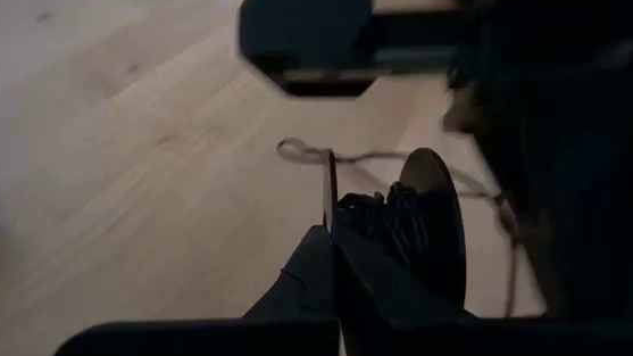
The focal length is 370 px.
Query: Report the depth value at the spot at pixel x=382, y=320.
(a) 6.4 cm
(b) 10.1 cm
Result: (a)
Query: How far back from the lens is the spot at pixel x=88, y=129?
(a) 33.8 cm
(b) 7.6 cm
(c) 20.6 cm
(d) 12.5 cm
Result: (c)
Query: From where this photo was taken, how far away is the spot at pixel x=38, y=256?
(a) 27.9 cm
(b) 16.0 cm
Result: (b)
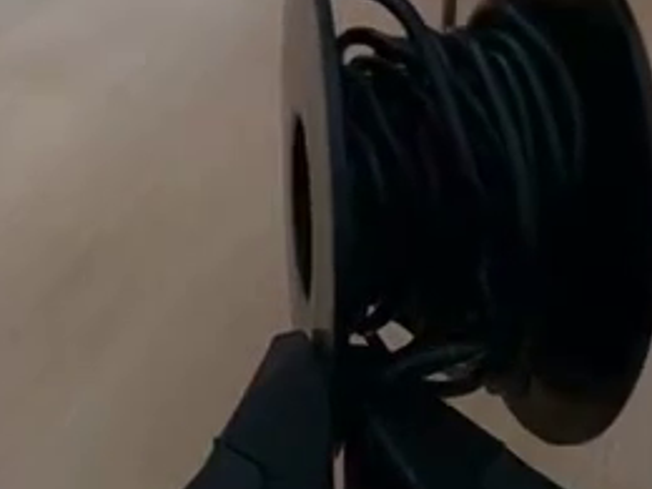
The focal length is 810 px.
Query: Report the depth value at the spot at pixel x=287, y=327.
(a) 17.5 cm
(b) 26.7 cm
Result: (a)
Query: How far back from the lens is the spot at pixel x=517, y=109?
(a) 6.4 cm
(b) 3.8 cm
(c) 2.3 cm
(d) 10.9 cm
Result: (d)
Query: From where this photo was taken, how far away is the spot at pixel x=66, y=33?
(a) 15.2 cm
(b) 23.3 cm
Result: (b)
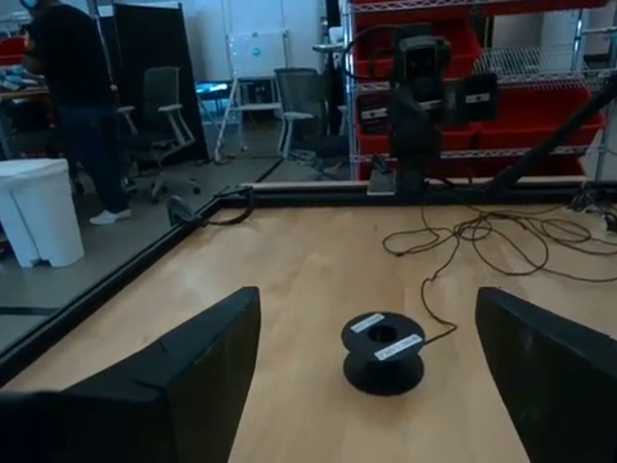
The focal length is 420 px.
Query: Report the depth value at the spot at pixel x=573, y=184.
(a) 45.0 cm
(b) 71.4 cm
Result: (b)
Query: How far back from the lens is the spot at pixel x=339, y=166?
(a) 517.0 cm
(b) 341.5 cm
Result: (b)
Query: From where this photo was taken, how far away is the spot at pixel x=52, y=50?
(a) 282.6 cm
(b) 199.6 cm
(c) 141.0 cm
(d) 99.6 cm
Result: (a)
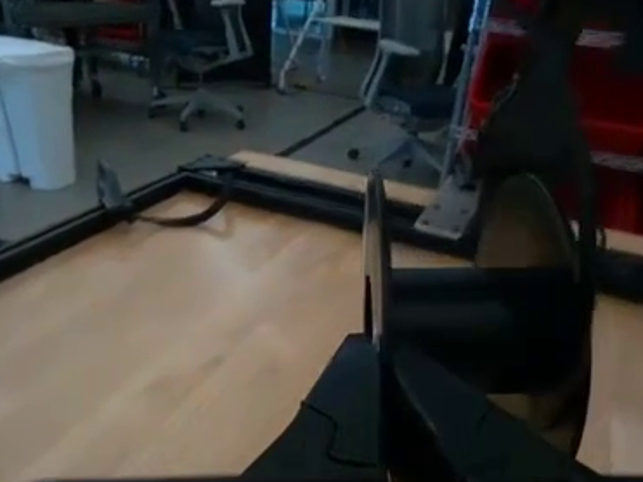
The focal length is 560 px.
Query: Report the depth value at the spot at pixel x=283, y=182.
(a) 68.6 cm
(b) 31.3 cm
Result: (a)
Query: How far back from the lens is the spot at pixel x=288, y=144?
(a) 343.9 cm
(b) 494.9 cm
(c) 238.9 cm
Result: (a)
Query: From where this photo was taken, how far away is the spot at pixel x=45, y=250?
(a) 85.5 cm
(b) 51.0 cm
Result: (b)
